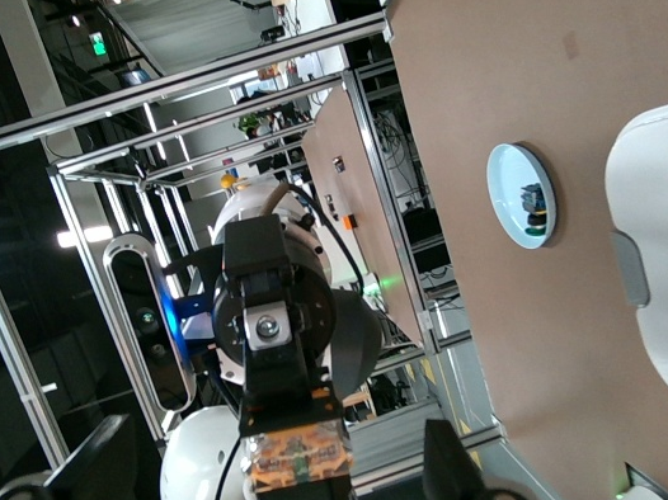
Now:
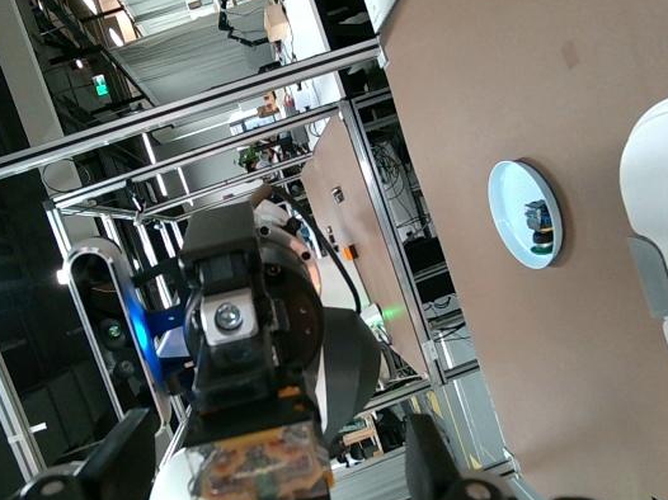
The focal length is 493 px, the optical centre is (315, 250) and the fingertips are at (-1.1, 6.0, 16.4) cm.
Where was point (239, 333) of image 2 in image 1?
[276, 340]
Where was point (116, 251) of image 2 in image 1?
[148, 245]
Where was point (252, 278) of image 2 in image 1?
[284, 291]
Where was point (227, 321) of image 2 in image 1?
[266, 330]
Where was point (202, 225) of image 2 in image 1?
[239, 240]
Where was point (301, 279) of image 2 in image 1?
[317, 276]
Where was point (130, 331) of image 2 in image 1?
[162, 319]
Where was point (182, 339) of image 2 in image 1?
[207, 324]
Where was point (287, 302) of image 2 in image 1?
[308, 302]
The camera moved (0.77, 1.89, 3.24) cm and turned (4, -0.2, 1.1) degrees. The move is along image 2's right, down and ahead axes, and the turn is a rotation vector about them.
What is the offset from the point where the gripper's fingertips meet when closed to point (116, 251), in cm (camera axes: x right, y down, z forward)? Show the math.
Match in image 1: (148, 245)
Lens distortion: small
Without the rotation = (148, 245) rotated by (-4, 0.2, -1.1) degrees = (150, 283)
Parallax in x = 150 - 116 = 34 px
Pixels from centre = 150 - 315 = -165 px
Depth = (focal length * move right - pixels from centre * move ahead) / parallax = (493 * 0.77 - (-165) * 3.24) / 34 = (379.61 - (-534.6)) / 34 = 914.21 / 34 = 26.9 cm
Right of the camera = (x - centre x) * depth / focal length = (116 - 315) * 26.9 / 493 = -10.9 cm
Down from the camera = (y - centre y) * depth / focal length = (251 - 250) * 26.9 / 493 = 0.1 cm
From the fingertips = (right, down, depth) - fingertips = (-10.9, 0.1, 26.9) - (-1.1, 6.0, 16.4) = (-9.8, -5.9, 10.5) cm
Between the fingers? no
